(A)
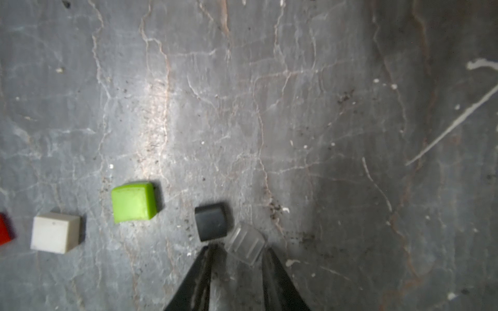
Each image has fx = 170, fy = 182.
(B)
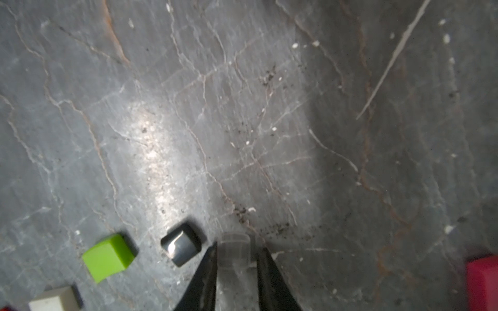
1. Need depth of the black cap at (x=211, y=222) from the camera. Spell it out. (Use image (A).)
Four inches.
